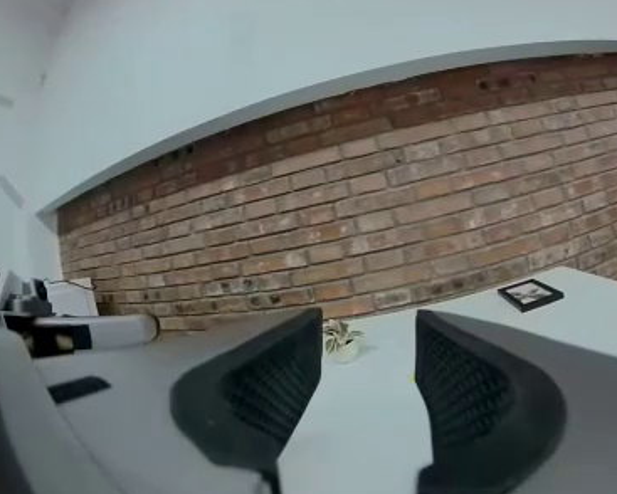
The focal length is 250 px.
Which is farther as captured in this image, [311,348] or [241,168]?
[241,168]

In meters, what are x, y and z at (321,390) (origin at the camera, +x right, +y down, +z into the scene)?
(0.016, 0.266, 0.459)

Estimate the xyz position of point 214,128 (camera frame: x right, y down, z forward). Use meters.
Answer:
(-0.323, -0.371, 0.775)

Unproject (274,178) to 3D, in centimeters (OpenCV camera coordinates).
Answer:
(-11.3, -21.6, 81.0)

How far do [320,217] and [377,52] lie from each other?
507 mm

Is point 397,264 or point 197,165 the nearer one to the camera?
point 397,264

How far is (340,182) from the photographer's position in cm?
74.1

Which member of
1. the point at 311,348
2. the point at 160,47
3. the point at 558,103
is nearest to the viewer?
the point at 311,348

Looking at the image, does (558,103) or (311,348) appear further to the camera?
(558,103)

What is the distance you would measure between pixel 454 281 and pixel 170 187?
105.8 cm

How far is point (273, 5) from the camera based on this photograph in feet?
2.003

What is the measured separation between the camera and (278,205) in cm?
81.4

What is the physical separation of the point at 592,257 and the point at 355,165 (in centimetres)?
82.9

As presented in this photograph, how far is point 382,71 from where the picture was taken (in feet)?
1.824

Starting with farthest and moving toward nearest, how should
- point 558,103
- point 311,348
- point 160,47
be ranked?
point 160,47 > point 558,103 > point 311,348

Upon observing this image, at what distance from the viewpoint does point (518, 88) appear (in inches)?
20.31

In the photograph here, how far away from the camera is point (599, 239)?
0.483 m

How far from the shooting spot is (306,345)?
0.102 meters

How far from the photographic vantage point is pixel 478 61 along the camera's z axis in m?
0.496

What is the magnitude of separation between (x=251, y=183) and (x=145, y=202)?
0.528 m

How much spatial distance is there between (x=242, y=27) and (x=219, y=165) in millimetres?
478

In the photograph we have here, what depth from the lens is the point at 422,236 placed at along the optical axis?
678 millimetres

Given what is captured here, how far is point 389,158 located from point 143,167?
1.010 m
